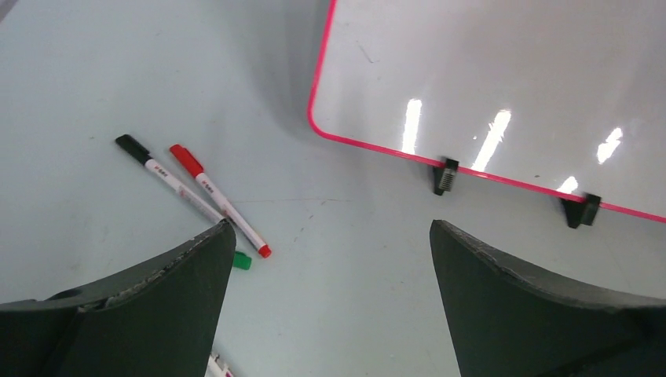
Q1. Determine if the white marker at pixel (x=126, y=141) is positioned left of the end effector. (Y/N)
A1. Y.

Q2. What forward advance puts the fingertips level with the white marker at pixel (x=126, y=141)? I need it in millimetres. Leave out the unit.
A2. 155

